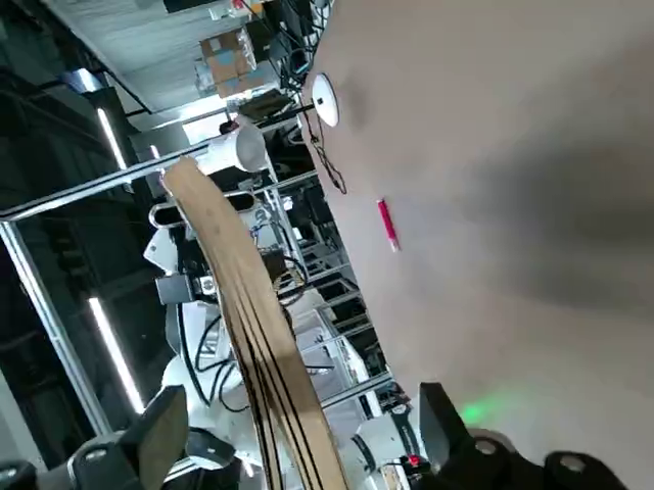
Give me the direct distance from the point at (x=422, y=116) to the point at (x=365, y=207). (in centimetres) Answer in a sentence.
The direct distance between the point at (x=422, y=116) and the point at (x=365, y=207) works out to 50.7 centimetres.

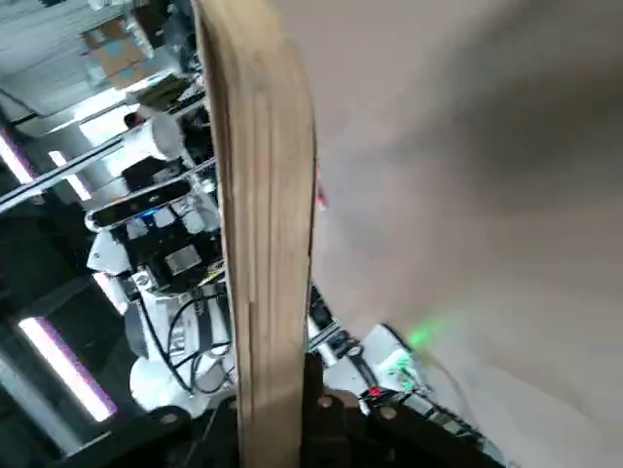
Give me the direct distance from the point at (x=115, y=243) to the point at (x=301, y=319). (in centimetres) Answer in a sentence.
The direct distance between the point at (x=115, y=243) and the point at (x=301, y=319) works out to 50.0 centimetres.

